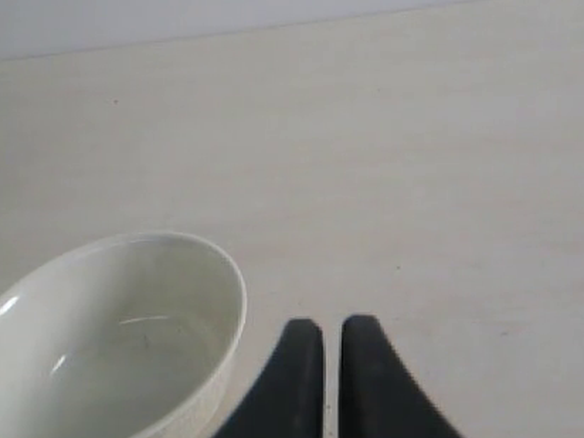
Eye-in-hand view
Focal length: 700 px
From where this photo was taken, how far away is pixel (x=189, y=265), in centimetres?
Approximately 35.6 cm

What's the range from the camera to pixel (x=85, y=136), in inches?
Approximately 22.1 in

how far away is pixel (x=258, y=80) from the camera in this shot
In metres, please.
Approximately 0.588 m

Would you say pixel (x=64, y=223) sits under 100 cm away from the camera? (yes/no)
Yes

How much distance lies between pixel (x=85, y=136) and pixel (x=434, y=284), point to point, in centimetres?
Approximately 32.2 cm

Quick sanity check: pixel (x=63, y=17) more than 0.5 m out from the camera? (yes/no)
Yes

